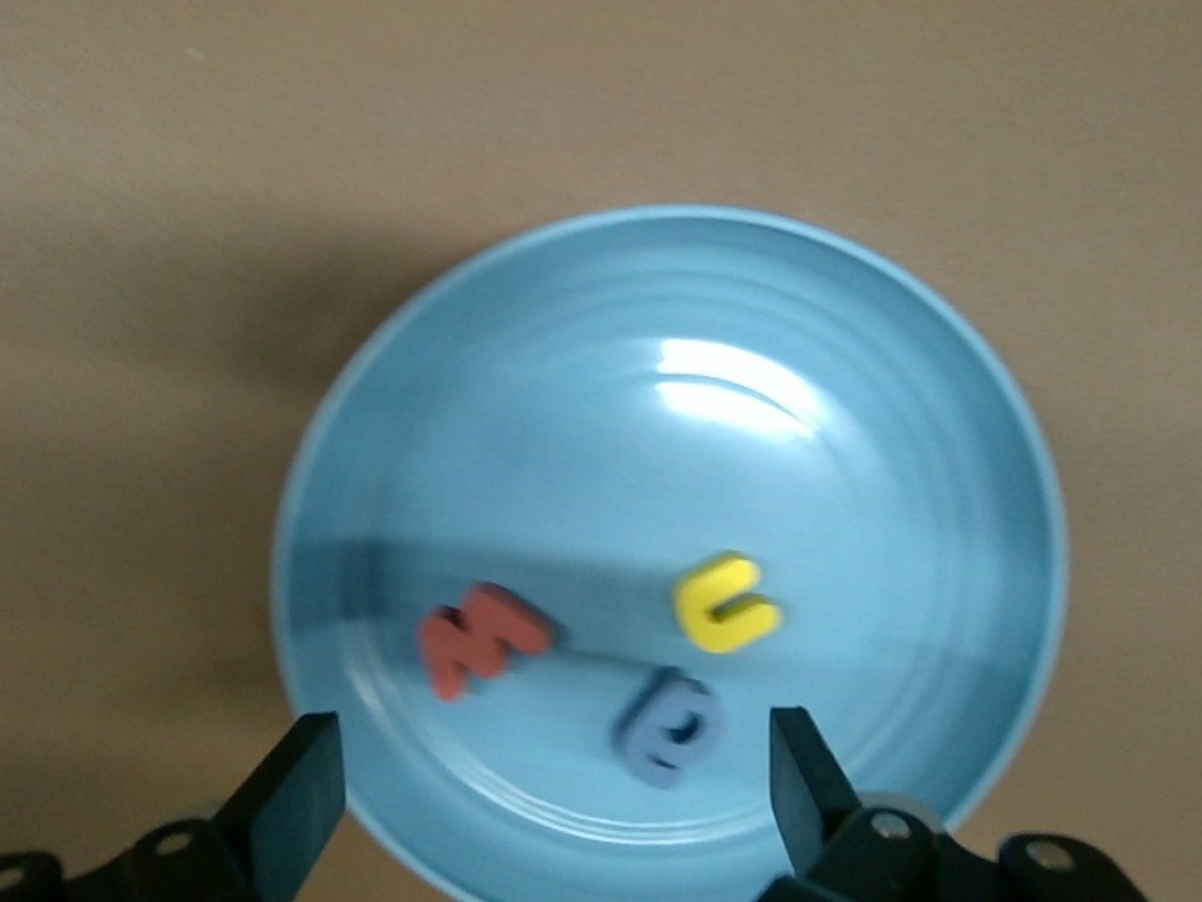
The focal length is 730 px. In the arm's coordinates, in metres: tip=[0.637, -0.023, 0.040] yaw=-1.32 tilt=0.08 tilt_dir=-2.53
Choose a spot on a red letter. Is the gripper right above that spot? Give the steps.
Red letter: at (464, 639)
Spot straight below the gripper: (560, 641)
Error right in the image ~ -0.026 m
Error up in the image ~ 0.005 m
Image right, in the arm's axes = (cos(yaw), sin(yaw)) = (cos(-1.32), sin(-1.32)) = (0.248, -0.969)
Image up, in the arm's axes = (-sin(yaw), cos(yaw)) = (0.969, 0.248)
Move = error right * image right + error up * image up = -0.026 * (0.248, -0.969) + 0.005 * (0.969, 0.248) = (-0.002, 0.026) m
Goal = tip + move = (0.637, -0.023) + (-0.002, 0.026) = (0.635, 0.003) m
Length of the move = sqrt((-0.002)**2 + 0.026**2) = 0.026 m
Lined up (within 0.02 m)? 0.026 >= 0.02, so no
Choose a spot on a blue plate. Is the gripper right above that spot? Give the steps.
Blue plate: at (631, 395)
Spot straight below the gripper: (560, 641)
Error right in the image ~ 0.021 m
Error up in the image ~ 0.068 m
Image right, in the arm's axes = (cos(yaw), sin(yaw)) = (cos(-1.32), sin(-1.32)) = (0.248, -0.969)
Image up, in the arm's axes = (-sin(yaw), cos(yaw)) = (0.969, 0.248)
Move = error right * image right + error up * image up = 0.021 * (0.248, -0.969) + 0.068 * (0.969, 0.248) = (0.071, -0.003) m
Goal = tip + move = (0.637, -0.023) + (0.071, -0.003) = (0.708, -0.026) m
Length of the move = sqrt(0.071**2 + (-0.003)**2) = 0.071 m
Lined up (within 0.02 m)? 0.071 >= 0.02, so no
